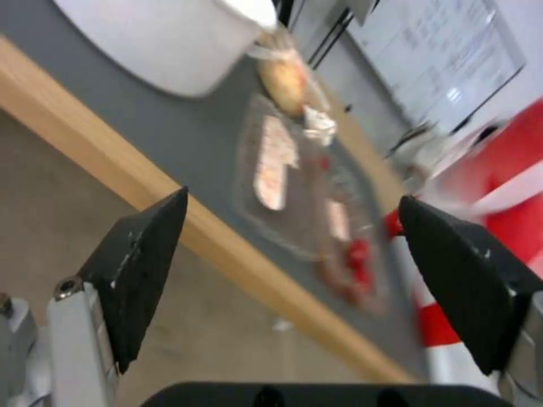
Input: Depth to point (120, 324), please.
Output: Somewhere near 0.08m.
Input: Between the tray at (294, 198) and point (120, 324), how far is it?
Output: Straight line: 0.27m.
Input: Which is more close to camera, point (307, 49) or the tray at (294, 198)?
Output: The tray at (294, 198) is nearer.
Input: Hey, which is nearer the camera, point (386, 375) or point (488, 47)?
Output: Point (386, 375) is closer.
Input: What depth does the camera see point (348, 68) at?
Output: The camera is 3.08m from point (348, 68).
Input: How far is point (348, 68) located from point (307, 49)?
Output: Estimated: 0.50m.
